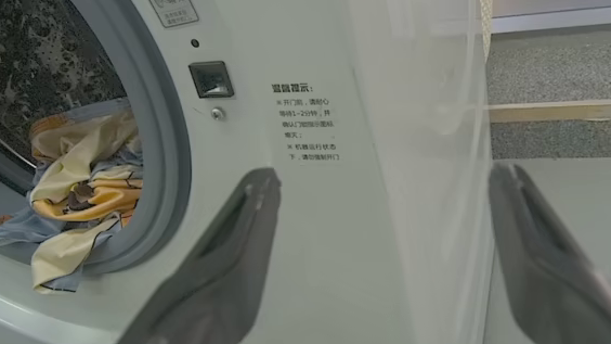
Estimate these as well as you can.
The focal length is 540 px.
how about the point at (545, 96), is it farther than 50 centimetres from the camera Yes.
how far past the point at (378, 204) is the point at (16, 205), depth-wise Approx. 23.1 centimetres.
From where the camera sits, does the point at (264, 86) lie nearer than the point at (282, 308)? Yes.
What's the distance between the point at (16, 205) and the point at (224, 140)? Approx. 29.0 centimetres.
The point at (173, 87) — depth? Approx. 32.7 centimetres.
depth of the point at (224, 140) Approx. 33.3 centimetres.
